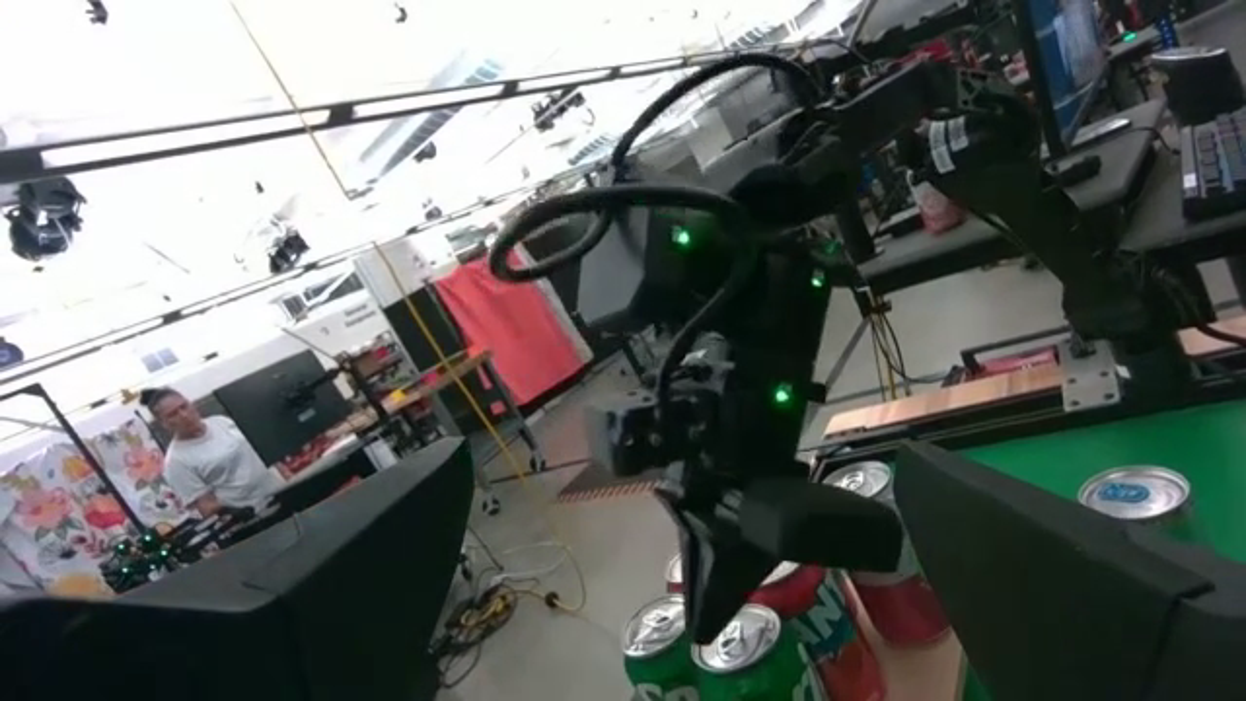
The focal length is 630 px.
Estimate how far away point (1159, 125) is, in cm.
109.7
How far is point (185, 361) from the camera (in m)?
4.139
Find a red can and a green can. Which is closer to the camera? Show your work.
Red can: pixel (902, 604), depth ≈ 44.0 cm
Green can: pixel (754, 664), depth ≈ 34.5 cm
Comparison: 34.5 < 44.0
Closer to the camera: green can
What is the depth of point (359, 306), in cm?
467.0
